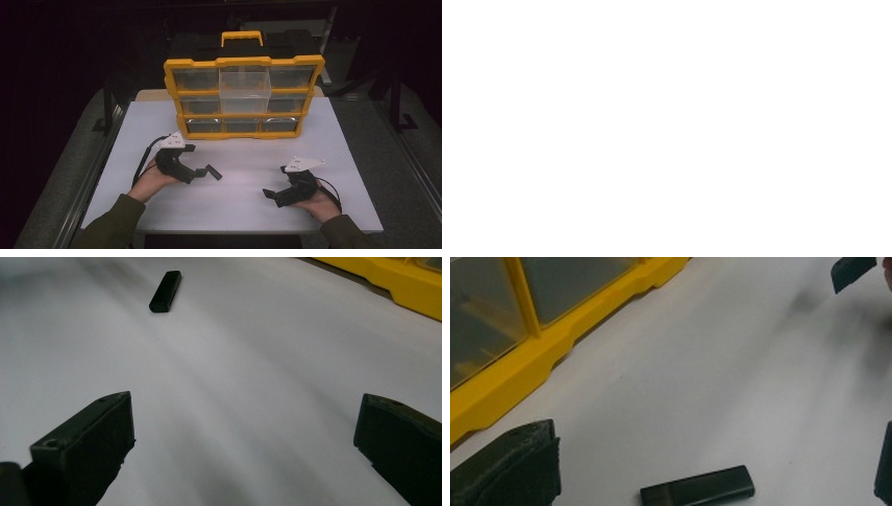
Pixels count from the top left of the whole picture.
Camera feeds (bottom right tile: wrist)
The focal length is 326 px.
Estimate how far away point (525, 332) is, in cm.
20.1
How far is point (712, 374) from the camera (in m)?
0.244
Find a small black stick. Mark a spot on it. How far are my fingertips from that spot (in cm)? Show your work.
Where the fingertips would meet: at (717, 428), depth ≈ 11.2 cm
Small black stick: at (697, 493), depth ≈ 17.3 cm
Forward = object depth - fingertip depth = 17.3 - 11.2 = 6.1 cm
Right of the fingertips ≈ -0.5 cm
Down from the fingertips ≈ 3.8 cm
Straight-line distance = √(forward² + right² + down²) = √(6.1² + (-0.5)² + 3.8²) = 7.2 cm
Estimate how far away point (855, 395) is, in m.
0.245
